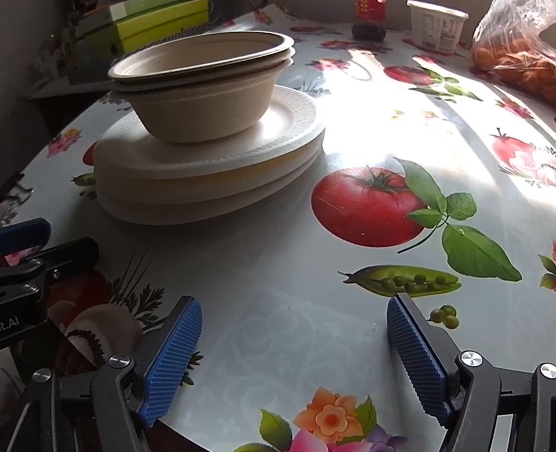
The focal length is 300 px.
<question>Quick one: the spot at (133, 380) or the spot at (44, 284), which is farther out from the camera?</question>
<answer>The spot at (44, 284).</answer>
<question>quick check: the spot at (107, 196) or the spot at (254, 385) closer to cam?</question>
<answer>The spot at (254, 385).</answer>
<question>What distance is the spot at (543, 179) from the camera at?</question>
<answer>About 16.8 centimeters.</answer>
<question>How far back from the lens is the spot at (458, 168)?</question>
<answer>About 18.3 centimeters.</answer>
